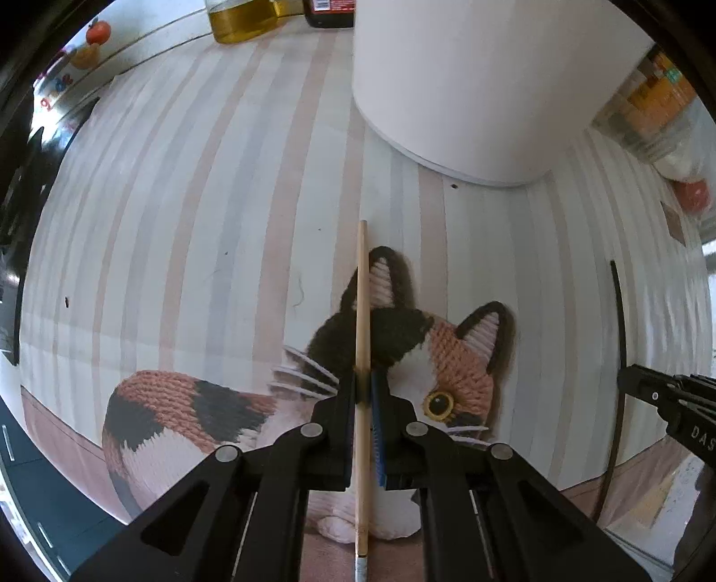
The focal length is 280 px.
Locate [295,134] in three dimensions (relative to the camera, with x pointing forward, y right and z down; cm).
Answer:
(14.7, -4.2, -10.9)

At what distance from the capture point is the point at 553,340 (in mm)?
134

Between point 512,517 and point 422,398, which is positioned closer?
point 512,517

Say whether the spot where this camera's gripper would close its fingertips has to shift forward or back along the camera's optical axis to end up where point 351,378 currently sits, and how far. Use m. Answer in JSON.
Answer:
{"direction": "back", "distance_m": 0.020}

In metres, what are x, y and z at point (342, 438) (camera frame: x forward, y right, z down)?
(0.077, -0.006, 0.040)

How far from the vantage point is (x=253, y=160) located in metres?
0.144

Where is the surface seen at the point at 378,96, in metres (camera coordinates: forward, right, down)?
(0.114, 0.009, -0.110)

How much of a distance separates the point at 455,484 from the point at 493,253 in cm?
12.3

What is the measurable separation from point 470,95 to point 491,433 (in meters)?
0.165

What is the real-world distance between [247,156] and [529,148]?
16.4 cm

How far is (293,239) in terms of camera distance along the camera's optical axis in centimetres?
13.8

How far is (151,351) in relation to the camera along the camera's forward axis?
0.126 m

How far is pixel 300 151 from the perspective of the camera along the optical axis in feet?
0.477

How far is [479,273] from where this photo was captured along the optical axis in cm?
13.8

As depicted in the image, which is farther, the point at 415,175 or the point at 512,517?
the point at 415,175

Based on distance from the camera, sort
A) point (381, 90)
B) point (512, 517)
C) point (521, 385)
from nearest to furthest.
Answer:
point (512, 517) → point (381, 90) → point (521, 385)

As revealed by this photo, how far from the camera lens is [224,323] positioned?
0.428 ft

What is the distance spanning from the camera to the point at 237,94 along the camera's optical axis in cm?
15.3

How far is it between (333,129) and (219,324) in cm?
13.5

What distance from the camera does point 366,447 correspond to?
0.397 ft

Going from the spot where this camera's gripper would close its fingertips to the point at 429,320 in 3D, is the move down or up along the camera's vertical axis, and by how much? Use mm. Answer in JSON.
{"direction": "up", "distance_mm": 27}

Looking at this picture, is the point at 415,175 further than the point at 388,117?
Yes

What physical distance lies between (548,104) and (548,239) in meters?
0.092

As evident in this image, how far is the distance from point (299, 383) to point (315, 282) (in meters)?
0.050

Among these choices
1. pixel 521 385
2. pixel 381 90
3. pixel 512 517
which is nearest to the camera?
pixel 512 517

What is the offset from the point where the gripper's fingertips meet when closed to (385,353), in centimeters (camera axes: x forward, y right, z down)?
(0.0, 1.2, -1.1)

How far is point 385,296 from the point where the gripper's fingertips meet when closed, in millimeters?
41
